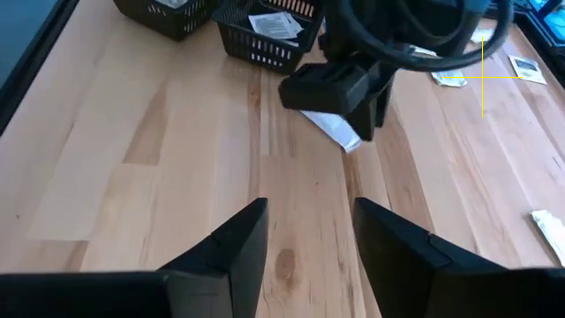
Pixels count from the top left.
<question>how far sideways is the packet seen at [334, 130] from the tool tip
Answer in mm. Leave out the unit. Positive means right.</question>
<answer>+41</answer>
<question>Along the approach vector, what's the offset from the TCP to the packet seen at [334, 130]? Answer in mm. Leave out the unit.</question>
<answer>218</answer>
